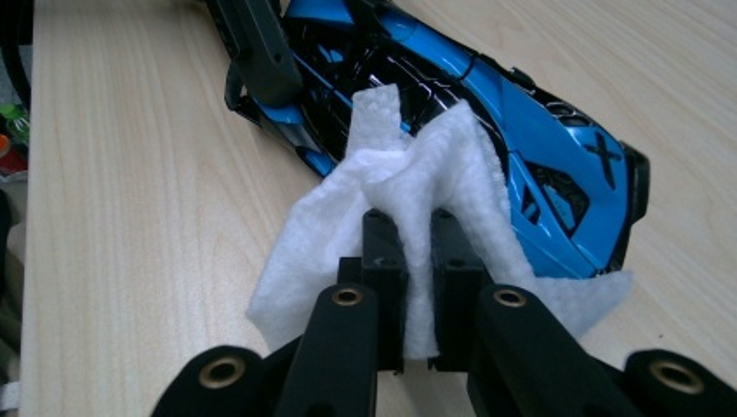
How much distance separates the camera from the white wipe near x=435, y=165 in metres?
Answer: 0.092 m
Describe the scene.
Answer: A black two-fingered gripper is holding a crumpled white cloth over a light wood-grain tabletop. Behind the cloth is a shiny blue and black object that looks like a toy car. Some other items are partly visible past the table's left edge.
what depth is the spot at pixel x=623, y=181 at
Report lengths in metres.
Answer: 0.105 m
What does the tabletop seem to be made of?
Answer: Wood or wood-look laminate
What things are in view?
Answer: A black gripper, a white cloth, a blue and black toy car, a table and a few items beyond its left edge are in view.
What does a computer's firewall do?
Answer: It monitors network traffic and blocks connections that its rules don't allow.
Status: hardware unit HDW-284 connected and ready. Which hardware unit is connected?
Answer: HDW-284
